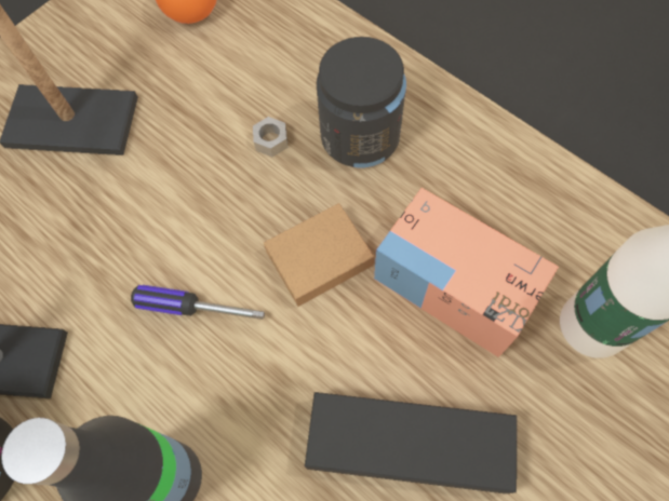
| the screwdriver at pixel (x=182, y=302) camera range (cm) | 55.5 |
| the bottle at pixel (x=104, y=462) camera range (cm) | 35.2 |
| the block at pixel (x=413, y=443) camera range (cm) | 49.0 |
